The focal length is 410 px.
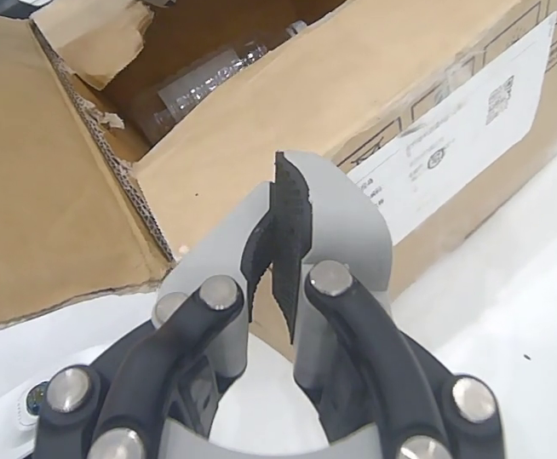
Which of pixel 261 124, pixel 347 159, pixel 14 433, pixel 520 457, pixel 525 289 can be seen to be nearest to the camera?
pixel 347 159

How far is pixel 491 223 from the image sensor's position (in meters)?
0.262

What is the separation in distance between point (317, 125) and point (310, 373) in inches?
3.66

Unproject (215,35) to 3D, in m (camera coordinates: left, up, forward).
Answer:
(0.058, 0.167, 0.339)

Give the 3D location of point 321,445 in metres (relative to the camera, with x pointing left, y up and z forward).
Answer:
(-0.024, -0.126, 0.246)

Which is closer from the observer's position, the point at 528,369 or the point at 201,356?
the point at 201,356

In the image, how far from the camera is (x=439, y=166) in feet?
0.604

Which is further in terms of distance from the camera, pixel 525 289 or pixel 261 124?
pixel 525 289

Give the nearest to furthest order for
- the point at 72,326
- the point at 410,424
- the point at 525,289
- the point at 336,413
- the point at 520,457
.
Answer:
1. the point at 410,424
2. the point at 336,413
3. the point at 520,457
4. the point at 525,289
5. the point at 72,326

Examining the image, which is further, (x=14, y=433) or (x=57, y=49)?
(x=14, y=433)

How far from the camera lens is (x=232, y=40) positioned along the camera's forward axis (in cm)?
34.8

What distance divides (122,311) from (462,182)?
40.08 inches

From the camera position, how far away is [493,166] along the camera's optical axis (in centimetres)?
21.7

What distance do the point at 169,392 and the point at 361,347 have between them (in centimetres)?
3.4

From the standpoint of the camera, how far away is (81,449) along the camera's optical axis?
6.6 cm

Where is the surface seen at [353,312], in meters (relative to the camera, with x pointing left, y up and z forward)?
(-0.014, -0.016, 0.081)

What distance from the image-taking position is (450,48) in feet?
0.466

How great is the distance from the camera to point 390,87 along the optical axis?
0.483 feet

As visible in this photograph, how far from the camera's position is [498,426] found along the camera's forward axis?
6.8cm

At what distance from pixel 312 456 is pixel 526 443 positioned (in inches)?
8.20

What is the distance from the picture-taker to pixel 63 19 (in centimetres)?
27.6

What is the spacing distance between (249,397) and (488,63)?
0.772 ft

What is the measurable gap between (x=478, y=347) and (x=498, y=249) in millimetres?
62
